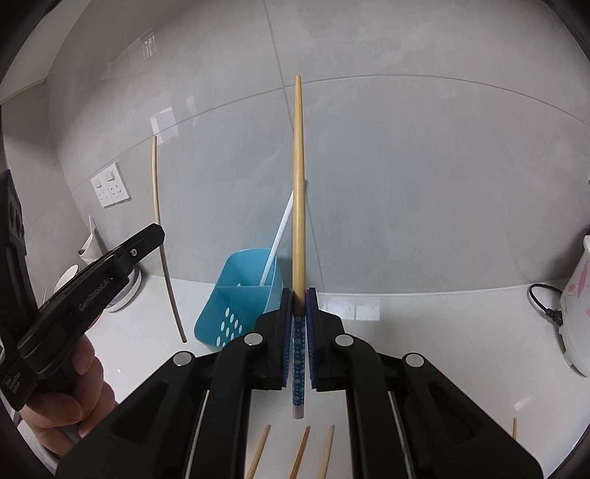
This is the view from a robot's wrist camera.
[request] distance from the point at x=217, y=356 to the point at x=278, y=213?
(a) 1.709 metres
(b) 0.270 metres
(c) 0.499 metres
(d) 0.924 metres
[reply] (b)
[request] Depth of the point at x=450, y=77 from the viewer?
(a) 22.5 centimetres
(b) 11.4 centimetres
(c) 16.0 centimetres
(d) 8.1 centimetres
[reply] (c)
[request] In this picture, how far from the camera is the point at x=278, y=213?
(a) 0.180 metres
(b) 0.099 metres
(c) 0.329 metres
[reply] (c)
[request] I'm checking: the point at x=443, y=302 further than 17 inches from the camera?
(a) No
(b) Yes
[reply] (a)
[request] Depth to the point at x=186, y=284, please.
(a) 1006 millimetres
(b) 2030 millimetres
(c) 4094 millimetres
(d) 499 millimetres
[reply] (d)
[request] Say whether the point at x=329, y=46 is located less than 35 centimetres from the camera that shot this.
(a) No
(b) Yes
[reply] (b)
